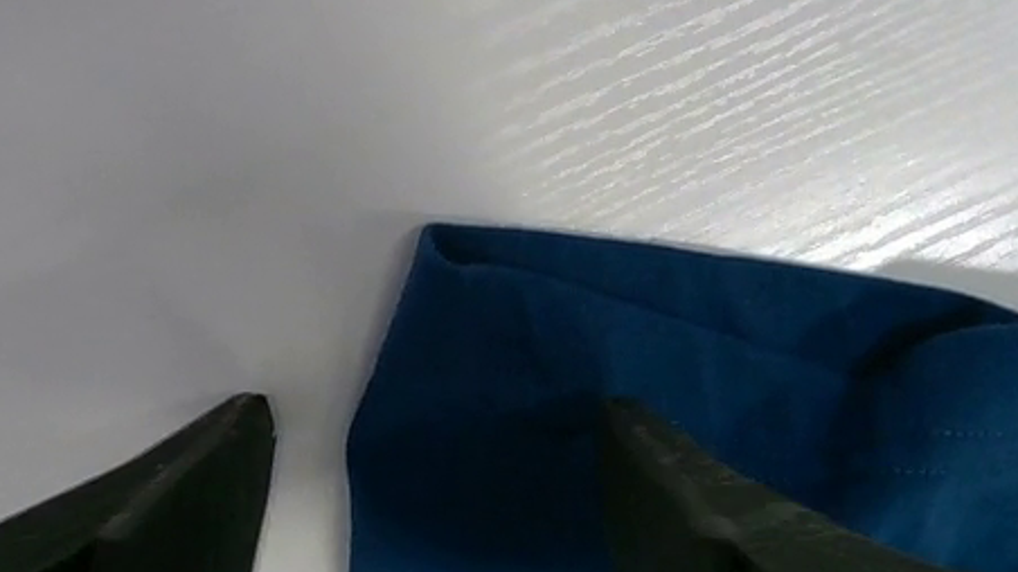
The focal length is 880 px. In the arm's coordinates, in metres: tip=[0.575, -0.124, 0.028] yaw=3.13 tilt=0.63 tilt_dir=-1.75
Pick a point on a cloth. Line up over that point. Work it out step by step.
Cloth: pixel (971, 433)
Spot straight below the gripper: (430, 408)
Gap right in the image ≈ 0.096 m
Gap up in the image ≈ -0.008 m
Image right, in the arm's axes = (cos(yaw), sin(yaw)) = (cos(3.13), sin(3.13)) = (-1.000, 0.012)
Image up, in the arm's axes = (-sin(yaw), cos(yaw)) = (-0.012, -1.000)
Move = gap right * image right + gap up * image up = 0.096 * (-1.000, 0.012) + (-0.008) * (-0.012, -1.000) = (-0.096, 0.009) m
Goal = tip + move = (0.575, -0.124) + (-0.096, 0.009) = (0.479, -0.115) m
Length of the move = sqrt((-0.096)^2 + 0.009^2) = 0.096 m
Lined up before moving (within 0.02 m)? 0.096 >= 0.02, so no
